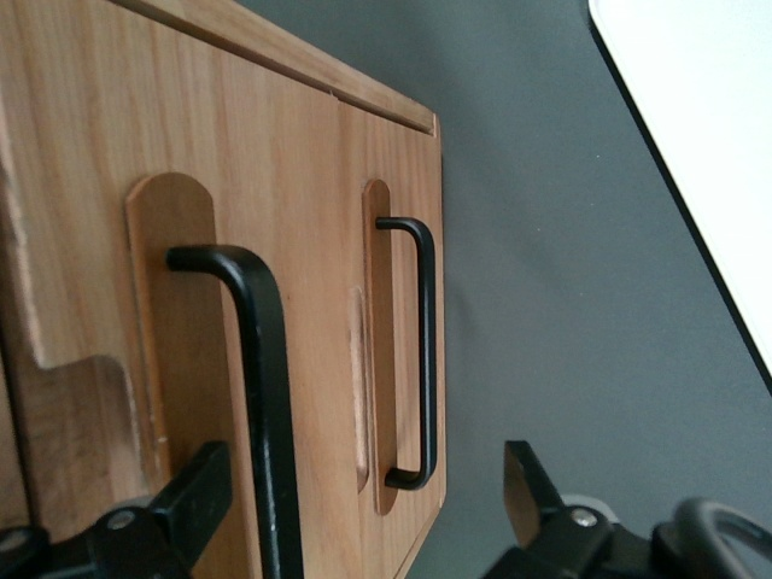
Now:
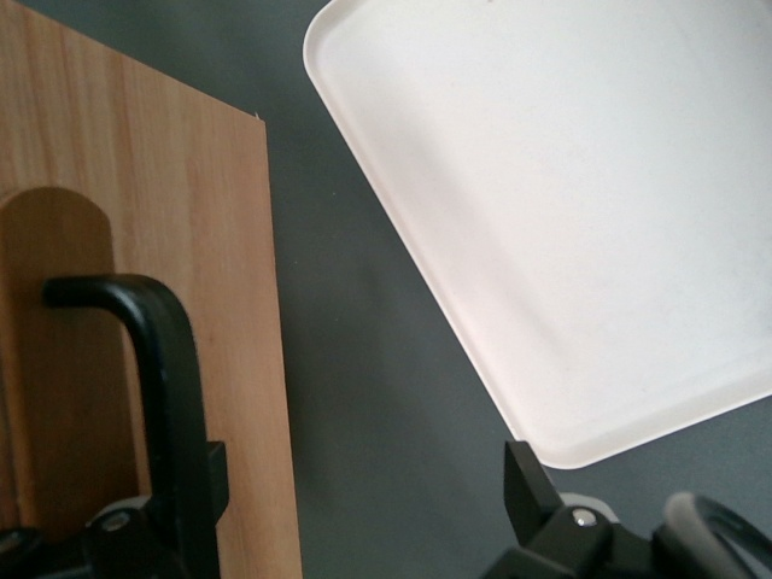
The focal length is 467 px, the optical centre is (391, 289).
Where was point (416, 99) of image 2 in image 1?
[730, 48]
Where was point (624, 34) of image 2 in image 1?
out of view
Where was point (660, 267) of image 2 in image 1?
out of view
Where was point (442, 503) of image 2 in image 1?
[682, 495]
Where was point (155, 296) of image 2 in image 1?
on the gripper
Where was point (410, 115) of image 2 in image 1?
[718, 67]
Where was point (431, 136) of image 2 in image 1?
[742, 94]
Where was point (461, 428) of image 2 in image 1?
[721, 421]
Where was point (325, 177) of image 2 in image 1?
[588, 137]
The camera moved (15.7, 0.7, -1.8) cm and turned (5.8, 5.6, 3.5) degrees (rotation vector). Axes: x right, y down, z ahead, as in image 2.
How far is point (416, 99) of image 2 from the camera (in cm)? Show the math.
Same point in image 1: (730, 48)
Lens distortion: small
Corrected for the turn = (730, 48) rotated by (-5.8, -5.6, -3.5) degrees = (640, 101)
Disparity in x = 640 - 416 = 224 px
Pixels from centre = 640 - 391 = 249 px
Depth = (focal length * move right - pixels from centre * move ahead) / disparity = (467 * 15.7 - 249 * (-1.8)) / 224 = (7331.9 - (-448.2)) / 224 = 7780.1 / 224 = 34.7 cm
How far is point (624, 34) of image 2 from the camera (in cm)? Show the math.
Same point in image 1: out of view, so can't triangulate
Depth ~ 29.7 cm
